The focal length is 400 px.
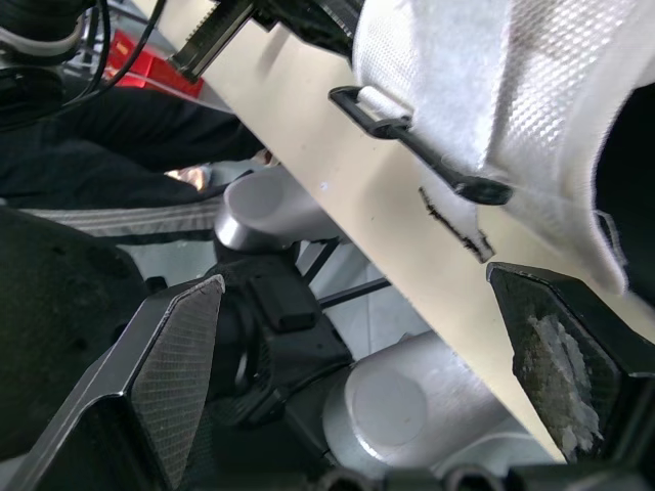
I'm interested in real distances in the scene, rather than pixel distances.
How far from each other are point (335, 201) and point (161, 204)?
71.4 centimetres

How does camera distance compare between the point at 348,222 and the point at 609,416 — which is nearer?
the point at 609,416

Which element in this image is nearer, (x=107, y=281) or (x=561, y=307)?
(x=561, y=307)

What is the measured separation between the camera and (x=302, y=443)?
0.312 metres

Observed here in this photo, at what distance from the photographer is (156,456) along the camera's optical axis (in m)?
0.066

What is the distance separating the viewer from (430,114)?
3.47 inches

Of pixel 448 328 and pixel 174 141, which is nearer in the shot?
pixel 448 328

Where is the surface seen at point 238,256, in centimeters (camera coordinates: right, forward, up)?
(-8.5, 38.6, -0.4)

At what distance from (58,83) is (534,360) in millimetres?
332

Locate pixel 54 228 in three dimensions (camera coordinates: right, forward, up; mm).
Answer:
(-155, 225, 14)

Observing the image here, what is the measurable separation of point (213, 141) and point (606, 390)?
1.031 m

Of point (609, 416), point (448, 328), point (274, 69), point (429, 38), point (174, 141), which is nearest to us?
point (609, 416)

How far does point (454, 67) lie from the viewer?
78mm

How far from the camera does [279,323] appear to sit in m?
0.304

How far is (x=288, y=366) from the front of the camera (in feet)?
0.982

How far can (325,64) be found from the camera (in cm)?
19.3

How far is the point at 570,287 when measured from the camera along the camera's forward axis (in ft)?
0.249

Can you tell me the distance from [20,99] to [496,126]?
1.013 feet

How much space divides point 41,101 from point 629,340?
1.128ft

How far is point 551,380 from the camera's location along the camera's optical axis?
7.6 cm

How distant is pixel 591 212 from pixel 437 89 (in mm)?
39

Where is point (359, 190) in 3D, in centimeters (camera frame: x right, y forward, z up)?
(1.5, 18.0, 2.8)

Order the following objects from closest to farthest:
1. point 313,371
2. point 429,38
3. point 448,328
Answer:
point 429,38 < point 448,328 < point 313,371
